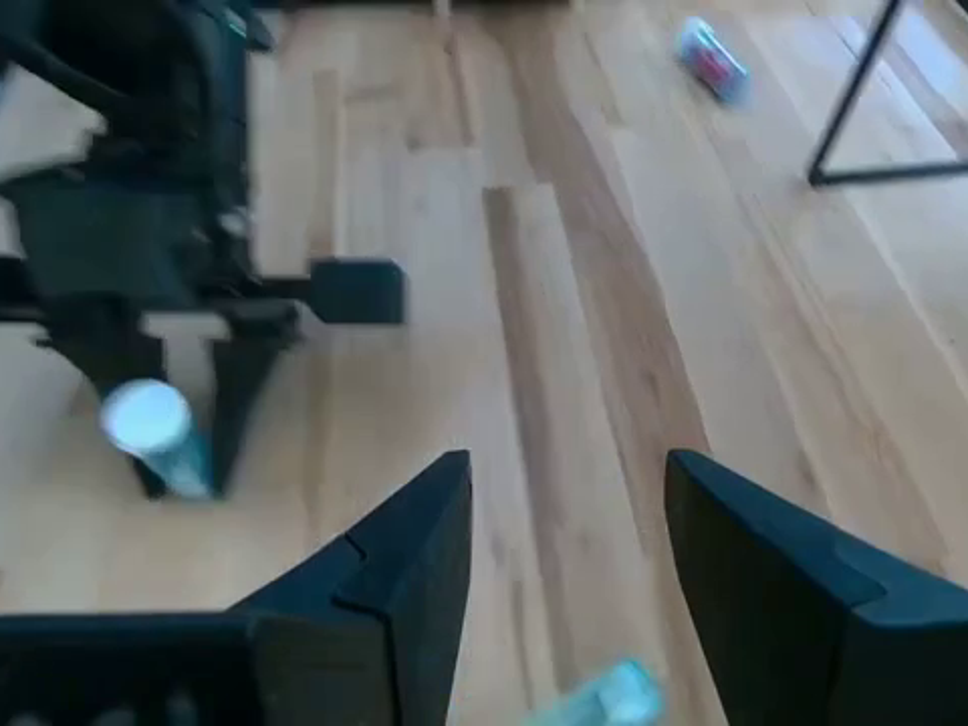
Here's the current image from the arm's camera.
**Question:** where's the bottle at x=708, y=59 relative to the fingertips? xyz in cm, axes x right, y down, z forward
**Answer:** (12.2, -23.0, 34.2)

